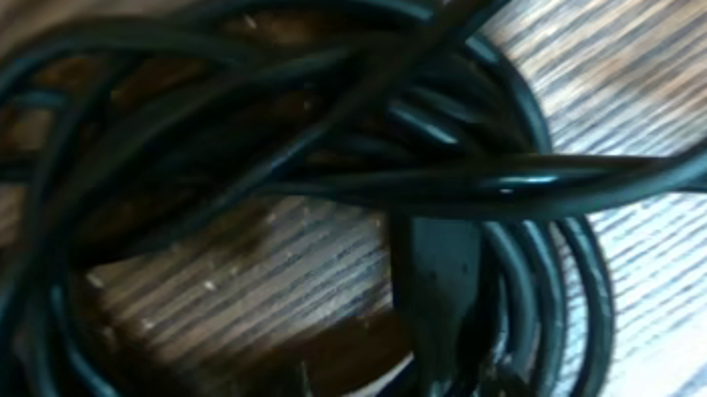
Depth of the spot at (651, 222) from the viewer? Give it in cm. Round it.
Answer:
about 12 centimetres
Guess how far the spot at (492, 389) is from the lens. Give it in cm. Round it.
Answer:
about 9 centimetres
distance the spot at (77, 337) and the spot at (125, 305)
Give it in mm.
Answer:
about 11 millimetres
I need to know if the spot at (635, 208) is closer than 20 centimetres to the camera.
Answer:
yes
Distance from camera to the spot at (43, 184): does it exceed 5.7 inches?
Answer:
no
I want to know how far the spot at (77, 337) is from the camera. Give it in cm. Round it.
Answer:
about 11 centimetres
